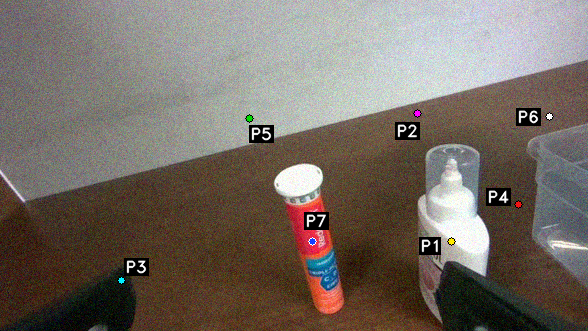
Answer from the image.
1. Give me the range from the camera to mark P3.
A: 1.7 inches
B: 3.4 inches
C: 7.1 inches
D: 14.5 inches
B
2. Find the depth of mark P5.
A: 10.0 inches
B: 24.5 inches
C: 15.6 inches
B
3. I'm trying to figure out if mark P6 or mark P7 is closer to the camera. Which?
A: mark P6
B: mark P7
B
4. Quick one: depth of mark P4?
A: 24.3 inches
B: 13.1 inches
B
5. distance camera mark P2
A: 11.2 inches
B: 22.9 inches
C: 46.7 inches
B
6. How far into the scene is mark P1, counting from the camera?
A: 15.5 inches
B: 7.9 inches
B
